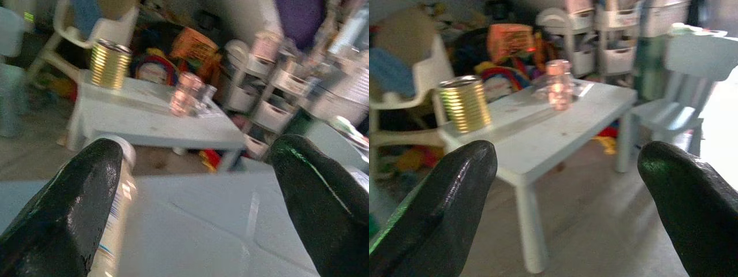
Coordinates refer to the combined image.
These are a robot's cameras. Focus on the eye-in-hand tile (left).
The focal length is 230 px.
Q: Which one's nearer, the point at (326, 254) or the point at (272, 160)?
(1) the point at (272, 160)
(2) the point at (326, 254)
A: 2
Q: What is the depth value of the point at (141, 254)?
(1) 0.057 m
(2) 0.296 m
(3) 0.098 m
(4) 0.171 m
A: 4
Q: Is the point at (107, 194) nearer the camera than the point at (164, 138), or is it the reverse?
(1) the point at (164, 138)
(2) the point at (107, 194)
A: 2
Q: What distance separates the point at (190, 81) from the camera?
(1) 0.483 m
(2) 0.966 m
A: 2
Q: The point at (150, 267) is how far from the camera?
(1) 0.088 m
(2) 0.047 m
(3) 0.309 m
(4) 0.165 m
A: 4
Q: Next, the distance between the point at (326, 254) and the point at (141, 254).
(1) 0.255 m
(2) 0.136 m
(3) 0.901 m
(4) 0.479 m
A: 2
